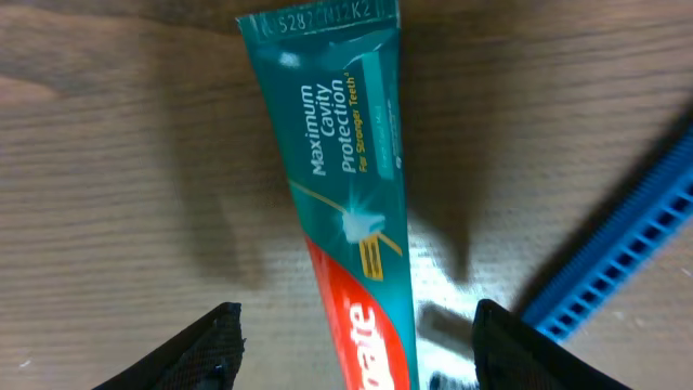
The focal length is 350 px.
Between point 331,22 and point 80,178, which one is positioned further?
point 80,178

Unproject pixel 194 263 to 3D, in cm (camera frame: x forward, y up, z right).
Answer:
(10.5, -2.1, -4.7)

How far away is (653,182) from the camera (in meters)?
0.089

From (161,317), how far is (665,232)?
0.480 feet

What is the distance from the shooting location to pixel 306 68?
76 millimetres

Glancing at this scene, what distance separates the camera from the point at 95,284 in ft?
0.360

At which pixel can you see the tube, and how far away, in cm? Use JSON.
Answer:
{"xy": [347, 195], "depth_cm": 8.1}

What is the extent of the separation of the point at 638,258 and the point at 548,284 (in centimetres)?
2.3

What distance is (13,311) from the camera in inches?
4.52

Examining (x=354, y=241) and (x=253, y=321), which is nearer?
(x=354, y=241)

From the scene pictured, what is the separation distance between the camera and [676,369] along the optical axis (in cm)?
11.4

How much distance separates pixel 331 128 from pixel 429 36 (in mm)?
31

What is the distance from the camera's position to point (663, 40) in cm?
7.9

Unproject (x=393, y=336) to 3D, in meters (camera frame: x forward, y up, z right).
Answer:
(0.090, -0.036, 0.011)

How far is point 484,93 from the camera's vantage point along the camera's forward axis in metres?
0.085

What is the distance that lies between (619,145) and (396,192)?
59 millimetres

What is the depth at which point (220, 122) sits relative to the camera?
3.52 inches
